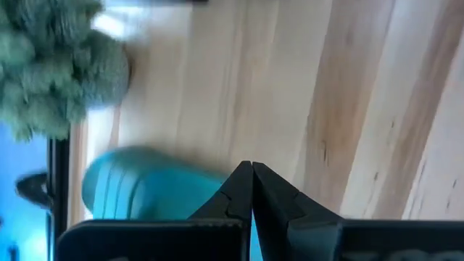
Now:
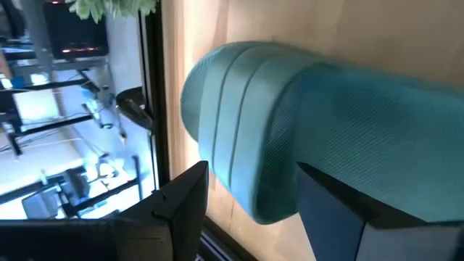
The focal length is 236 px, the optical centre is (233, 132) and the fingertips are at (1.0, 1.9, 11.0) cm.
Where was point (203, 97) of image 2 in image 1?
[97, 183]
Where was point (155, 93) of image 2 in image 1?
[59, 180]
